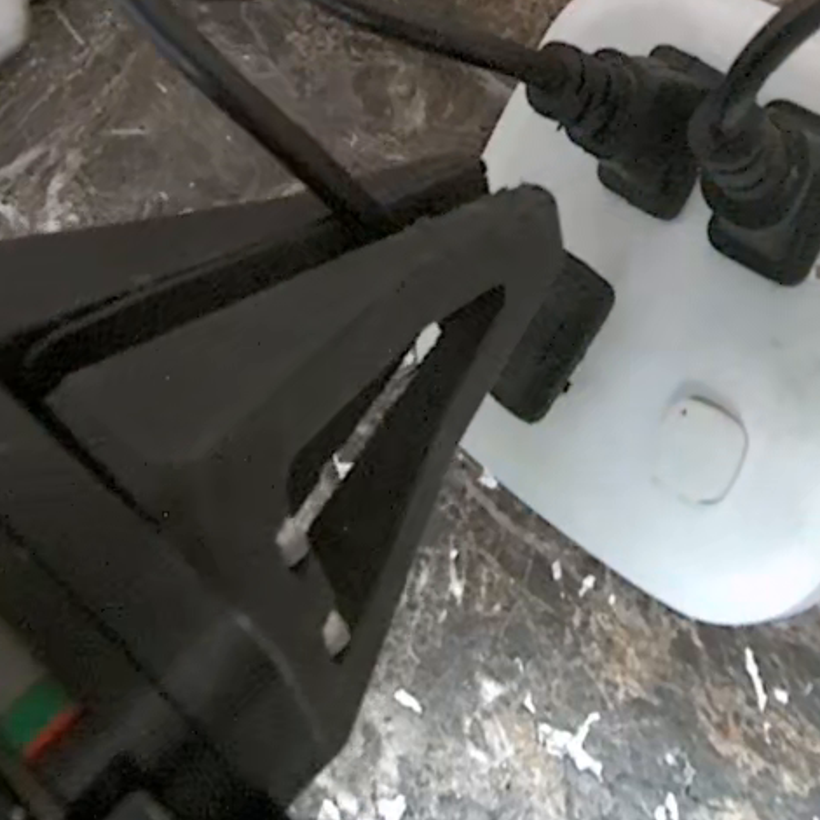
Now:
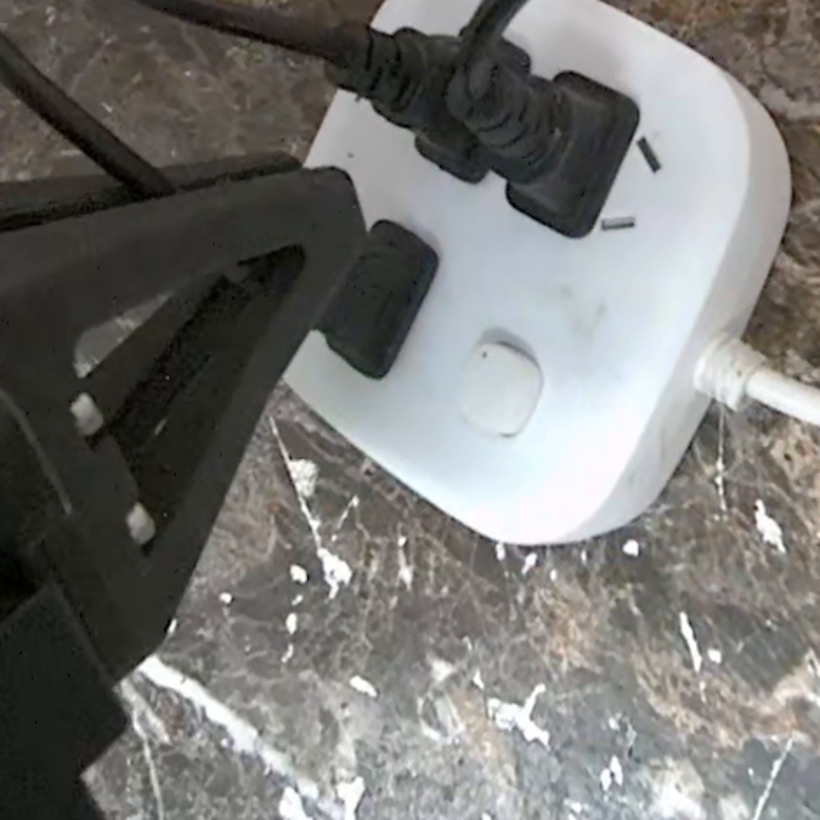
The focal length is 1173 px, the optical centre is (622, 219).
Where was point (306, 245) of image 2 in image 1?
moved
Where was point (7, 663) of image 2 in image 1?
moved
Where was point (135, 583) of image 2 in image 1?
moved
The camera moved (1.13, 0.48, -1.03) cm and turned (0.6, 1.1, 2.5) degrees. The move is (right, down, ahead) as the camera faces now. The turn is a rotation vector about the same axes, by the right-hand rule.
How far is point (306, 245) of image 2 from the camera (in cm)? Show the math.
Match in image 1: it moved, so can't triangulate
Estimated depth ≈ 20.3 cm
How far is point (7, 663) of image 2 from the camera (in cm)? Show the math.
Match in image 1: it moved, so can't triangulate
Estimated depth ≈ 13.2 cm
